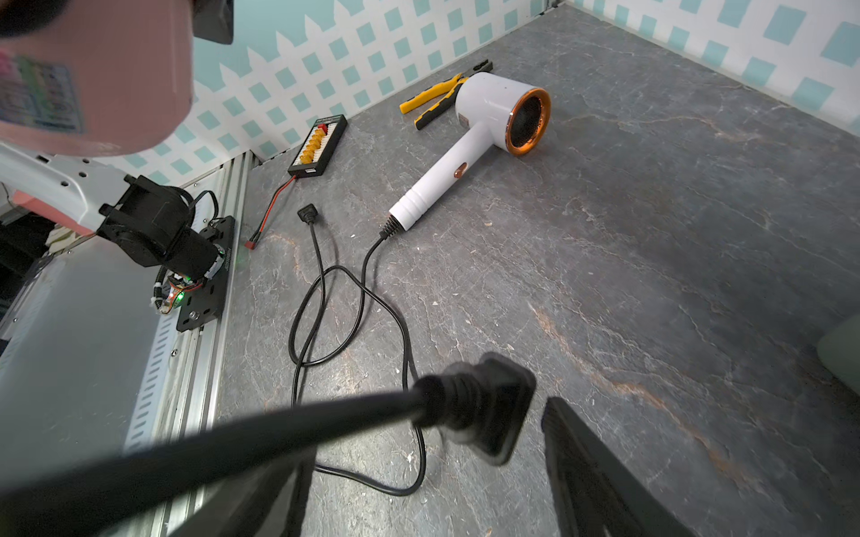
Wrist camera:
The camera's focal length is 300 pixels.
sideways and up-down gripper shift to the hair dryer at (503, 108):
right 0.09 m, up 0.08 m
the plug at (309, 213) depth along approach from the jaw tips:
0.37 m
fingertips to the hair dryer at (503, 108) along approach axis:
0.34 m
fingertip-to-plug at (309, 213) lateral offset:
left 0.17 m
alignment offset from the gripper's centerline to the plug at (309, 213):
left 0.17 m, down 0.06 m
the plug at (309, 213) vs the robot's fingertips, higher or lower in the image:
higher
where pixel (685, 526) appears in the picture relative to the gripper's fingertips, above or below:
below
